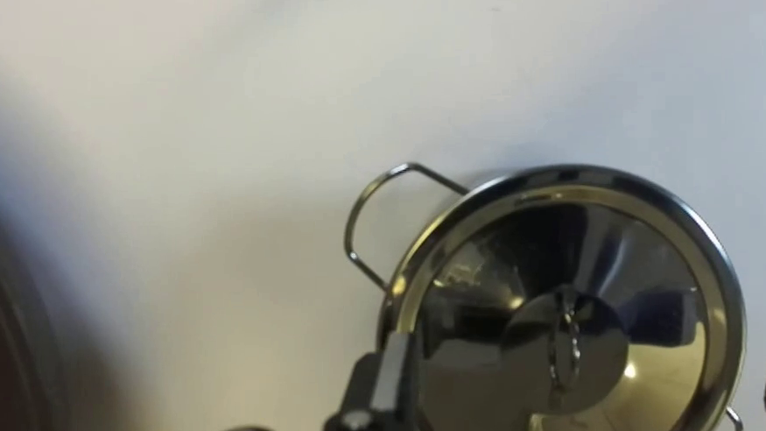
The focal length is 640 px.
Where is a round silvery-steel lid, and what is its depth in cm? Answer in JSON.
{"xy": [564, 292], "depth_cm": 17.5}
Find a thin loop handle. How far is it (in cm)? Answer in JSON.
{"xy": [409, 167], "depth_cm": 22.3}
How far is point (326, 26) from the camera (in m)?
0.212
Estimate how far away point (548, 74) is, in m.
0.219
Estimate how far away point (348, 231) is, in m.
0.227
